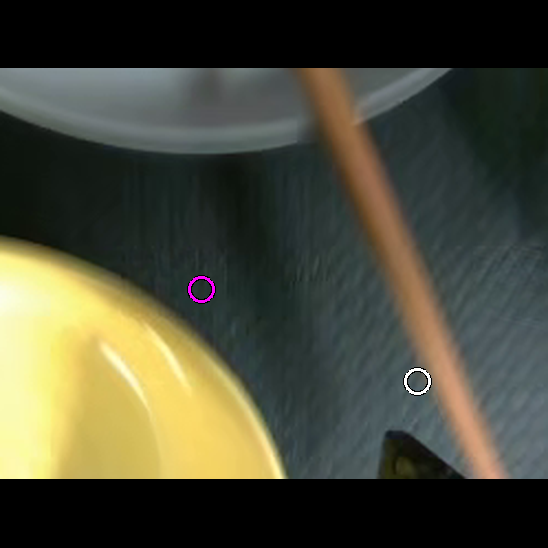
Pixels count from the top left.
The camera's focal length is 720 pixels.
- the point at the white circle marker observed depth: 189 mm
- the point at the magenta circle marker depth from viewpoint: 169 mm
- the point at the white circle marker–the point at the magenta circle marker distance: 61 mm
